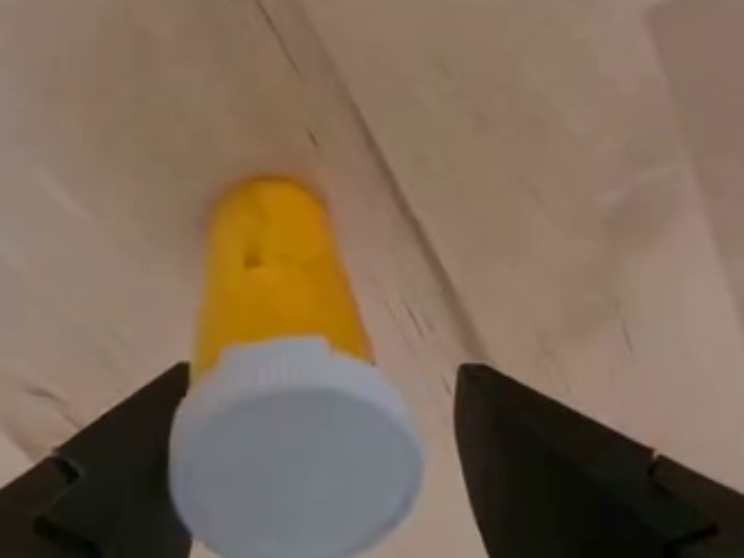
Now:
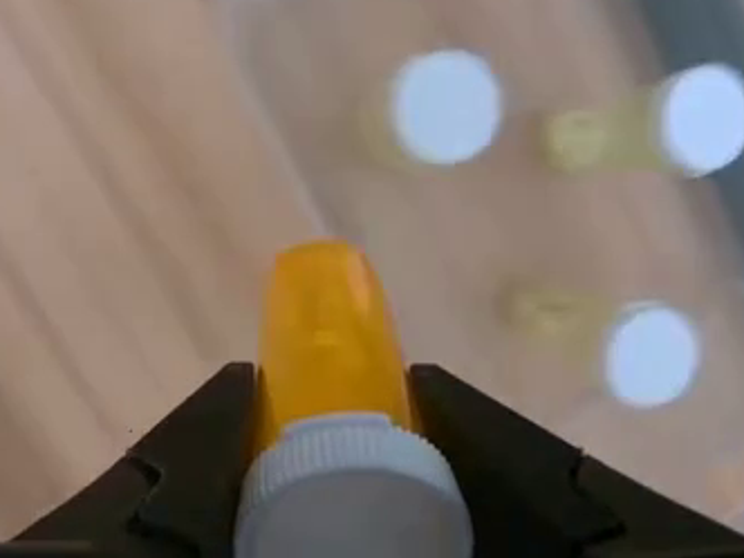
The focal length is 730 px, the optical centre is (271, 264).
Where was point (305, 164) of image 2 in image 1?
out of view
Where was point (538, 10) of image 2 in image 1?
out of view
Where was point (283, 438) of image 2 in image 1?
moved
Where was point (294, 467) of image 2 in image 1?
moved
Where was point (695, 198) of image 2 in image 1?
out of view
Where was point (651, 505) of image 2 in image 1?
on the gripper
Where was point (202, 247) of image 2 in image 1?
out of view
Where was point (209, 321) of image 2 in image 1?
out of view
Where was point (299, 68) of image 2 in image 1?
out of view
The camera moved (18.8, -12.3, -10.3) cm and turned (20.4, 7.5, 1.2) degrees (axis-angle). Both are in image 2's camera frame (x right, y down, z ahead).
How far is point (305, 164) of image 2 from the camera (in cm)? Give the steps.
Match in image 1: out of view, so can't triangulate
Depth by eye: about 23.7 cm
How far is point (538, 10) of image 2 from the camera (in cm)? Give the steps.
Match in image 1: out of view, so can't triangulate
Depth by eye: about 24.3 cm
